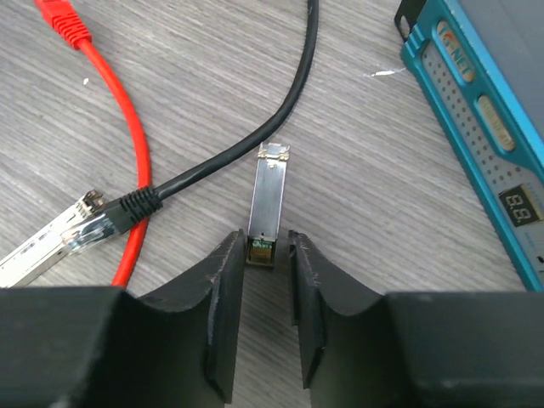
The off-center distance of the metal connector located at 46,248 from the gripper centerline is 9.7 cm left.
